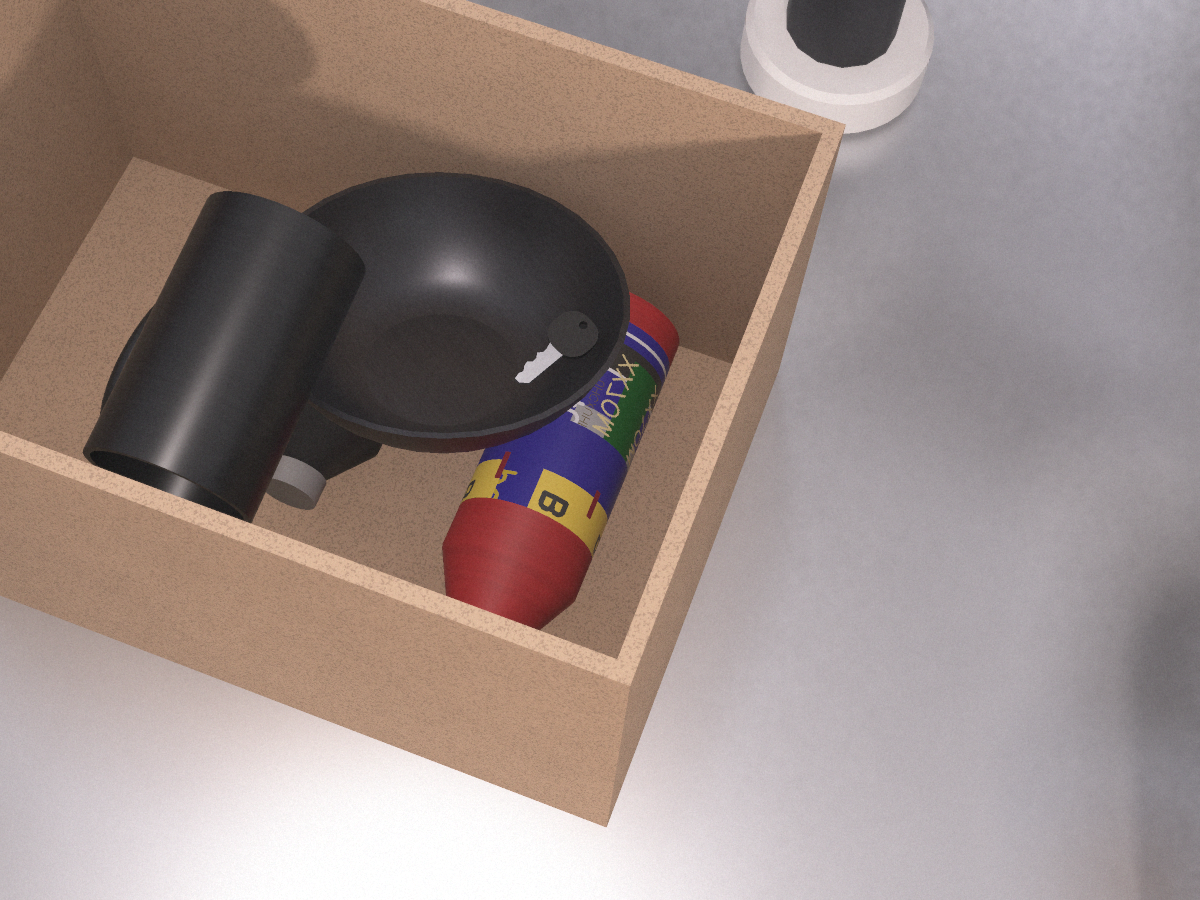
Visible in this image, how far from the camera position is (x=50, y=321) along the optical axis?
0.93m

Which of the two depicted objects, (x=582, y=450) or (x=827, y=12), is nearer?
(x=582, y=450)

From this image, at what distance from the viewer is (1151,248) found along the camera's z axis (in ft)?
3.21

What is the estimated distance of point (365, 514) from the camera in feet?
2.92

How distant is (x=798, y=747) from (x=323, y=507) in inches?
10.36

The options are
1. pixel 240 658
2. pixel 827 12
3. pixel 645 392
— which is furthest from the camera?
pixel 827 12

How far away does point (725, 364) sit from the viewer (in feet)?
3.06

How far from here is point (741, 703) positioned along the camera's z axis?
2.819 feet

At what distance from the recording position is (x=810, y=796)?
841 mm

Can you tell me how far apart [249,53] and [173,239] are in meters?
0.15

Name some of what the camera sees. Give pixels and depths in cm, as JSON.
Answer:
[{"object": "bowl", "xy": [463, 311], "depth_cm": 84.3}, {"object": "bottle", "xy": [556, 487], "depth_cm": 82.7}]

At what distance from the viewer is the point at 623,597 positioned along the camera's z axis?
0.88 metres

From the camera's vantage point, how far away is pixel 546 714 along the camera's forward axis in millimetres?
702

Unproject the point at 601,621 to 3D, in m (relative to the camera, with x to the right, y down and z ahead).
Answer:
(0.001, 0.084, 0.871)

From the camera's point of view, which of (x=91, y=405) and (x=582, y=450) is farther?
(x=91, y=405)

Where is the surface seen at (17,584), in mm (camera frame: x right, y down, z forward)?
(-274, 63, 836)

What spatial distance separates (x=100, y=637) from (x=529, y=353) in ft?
0.83

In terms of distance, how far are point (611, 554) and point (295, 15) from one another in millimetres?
299
